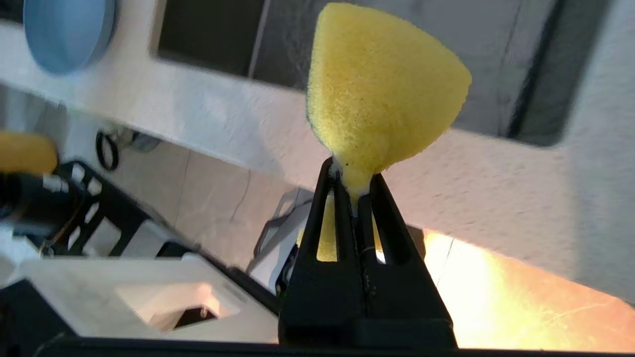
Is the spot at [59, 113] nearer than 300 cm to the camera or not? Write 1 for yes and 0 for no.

1

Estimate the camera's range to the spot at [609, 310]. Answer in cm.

98.4 cm

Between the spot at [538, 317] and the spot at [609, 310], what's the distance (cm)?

19.7 cm

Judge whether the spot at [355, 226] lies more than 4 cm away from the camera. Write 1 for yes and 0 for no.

1

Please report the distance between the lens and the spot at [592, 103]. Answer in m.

0.258 m

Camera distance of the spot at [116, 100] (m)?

0.488 m

